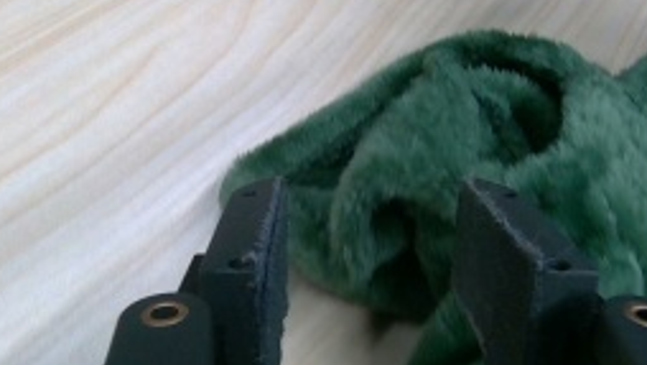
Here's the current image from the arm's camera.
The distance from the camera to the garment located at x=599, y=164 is 0.136 m.
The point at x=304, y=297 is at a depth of 0.173 m.
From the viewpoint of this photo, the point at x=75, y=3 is 0.219 m away.
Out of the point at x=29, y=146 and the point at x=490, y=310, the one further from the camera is the point at x=29, y=146.
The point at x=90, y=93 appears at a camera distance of 0.197 m.
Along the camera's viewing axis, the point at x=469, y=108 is 0.164 m out.
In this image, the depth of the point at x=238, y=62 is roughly 0.219 m.
